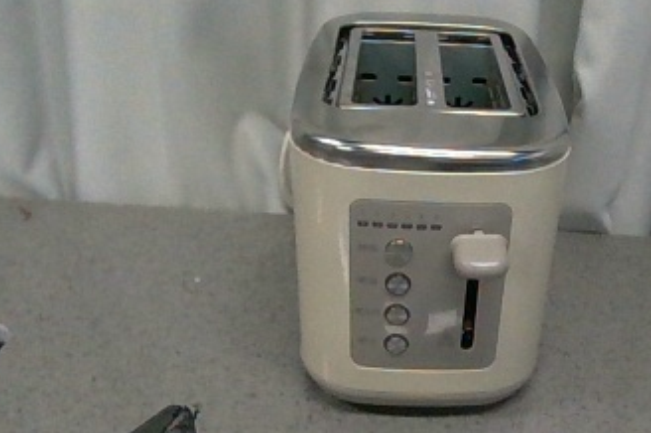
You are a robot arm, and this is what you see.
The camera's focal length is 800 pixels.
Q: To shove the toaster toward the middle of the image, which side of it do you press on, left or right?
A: Right
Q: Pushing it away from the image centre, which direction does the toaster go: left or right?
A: Right
